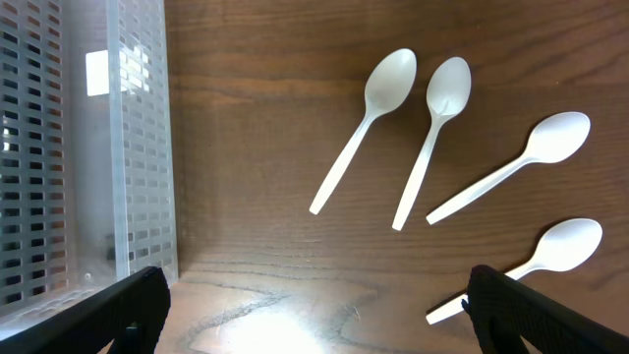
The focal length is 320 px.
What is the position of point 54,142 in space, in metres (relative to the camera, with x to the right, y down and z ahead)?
(-0.241, -0.031, 0.296)

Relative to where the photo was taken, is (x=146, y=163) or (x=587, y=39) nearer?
(x=146, y=163)

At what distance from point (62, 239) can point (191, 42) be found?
0.223m

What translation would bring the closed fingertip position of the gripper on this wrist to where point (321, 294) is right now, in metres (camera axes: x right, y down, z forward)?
(0.009, 0.072, 0.191)

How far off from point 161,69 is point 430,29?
0.256 meters

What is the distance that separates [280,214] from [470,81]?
0.211 meters

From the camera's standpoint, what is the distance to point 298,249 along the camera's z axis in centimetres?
29.1

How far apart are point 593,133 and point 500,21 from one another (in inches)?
5.07

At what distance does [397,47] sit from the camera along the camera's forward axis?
0.298 metres

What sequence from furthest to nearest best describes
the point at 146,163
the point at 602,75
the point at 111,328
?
the point at 602,75 > the point at 146,163 > the point at 111,328

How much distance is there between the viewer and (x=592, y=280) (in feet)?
0.881

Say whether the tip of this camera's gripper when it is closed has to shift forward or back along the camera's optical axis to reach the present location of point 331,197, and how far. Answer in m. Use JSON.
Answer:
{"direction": "forward", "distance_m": 0.197}

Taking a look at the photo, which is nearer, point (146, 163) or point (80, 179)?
point (146, 163)

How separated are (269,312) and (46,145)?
0.254m

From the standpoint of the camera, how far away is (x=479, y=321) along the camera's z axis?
3.51 inches

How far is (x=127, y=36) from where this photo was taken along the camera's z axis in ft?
0.790

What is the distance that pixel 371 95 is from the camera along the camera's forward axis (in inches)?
11.42

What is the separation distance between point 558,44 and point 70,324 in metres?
0.381

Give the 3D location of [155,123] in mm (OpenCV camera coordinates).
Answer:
(-136, -46, 277)

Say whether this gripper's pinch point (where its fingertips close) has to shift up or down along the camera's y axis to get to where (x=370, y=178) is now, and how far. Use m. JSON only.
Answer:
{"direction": "up", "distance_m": 0.032}

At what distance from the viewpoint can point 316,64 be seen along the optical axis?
0.994 feet

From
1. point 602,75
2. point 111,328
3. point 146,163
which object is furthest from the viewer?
point 602,75

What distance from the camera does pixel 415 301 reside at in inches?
10.99

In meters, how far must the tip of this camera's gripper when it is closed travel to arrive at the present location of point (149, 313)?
0.045

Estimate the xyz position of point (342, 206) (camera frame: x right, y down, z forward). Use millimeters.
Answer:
(28, 29, 290)

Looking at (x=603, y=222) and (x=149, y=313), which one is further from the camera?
(x=603, y=222)

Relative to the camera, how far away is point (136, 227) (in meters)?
0.229
